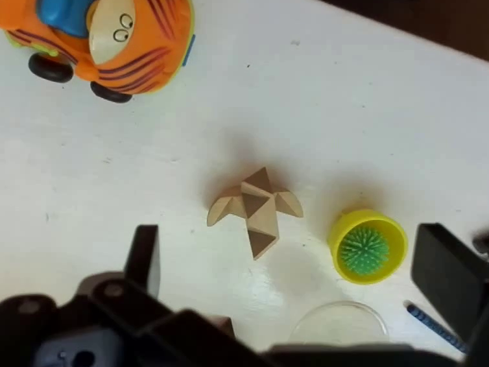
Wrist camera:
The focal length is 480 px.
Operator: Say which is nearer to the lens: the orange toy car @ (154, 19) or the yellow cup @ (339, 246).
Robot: The orange toy car
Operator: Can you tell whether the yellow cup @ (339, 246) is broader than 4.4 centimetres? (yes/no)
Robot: Yes
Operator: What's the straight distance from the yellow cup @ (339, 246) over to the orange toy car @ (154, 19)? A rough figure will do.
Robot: Approx. 0.22 metres
